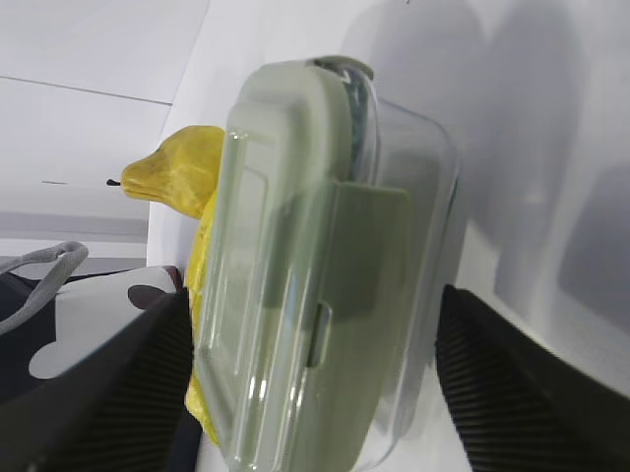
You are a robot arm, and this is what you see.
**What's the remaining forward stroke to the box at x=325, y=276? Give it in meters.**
0.011

